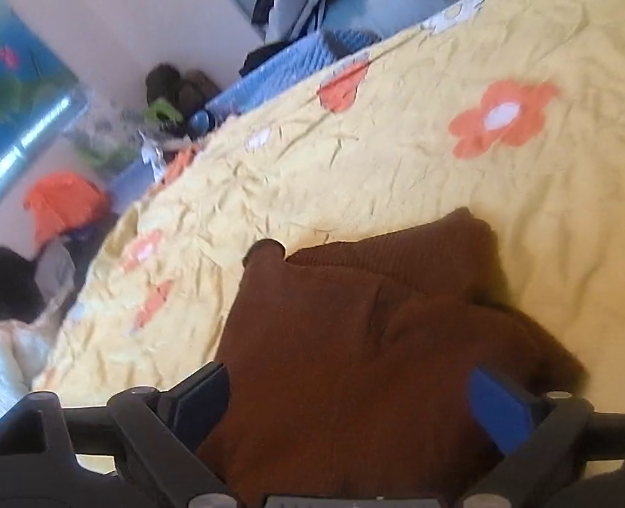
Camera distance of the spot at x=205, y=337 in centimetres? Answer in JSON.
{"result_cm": 40.6}

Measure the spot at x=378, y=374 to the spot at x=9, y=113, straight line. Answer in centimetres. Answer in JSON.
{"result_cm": 267.5}

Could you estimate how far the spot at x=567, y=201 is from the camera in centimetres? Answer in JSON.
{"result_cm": 23.5}

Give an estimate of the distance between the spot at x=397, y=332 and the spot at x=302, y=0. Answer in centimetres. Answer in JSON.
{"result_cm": 180.4}

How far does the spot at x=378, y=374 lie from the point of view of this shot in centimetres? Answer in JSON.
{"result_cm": 21.3}

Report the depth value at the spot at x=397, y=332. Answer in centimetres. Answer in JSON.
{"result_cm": 21.9}

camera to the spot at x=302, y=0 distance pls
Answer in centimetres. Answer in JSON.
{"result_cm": 167.9}

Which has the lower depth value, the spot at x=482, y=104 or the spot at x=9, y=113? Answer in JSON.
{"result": "spot at x=482, y=104"}

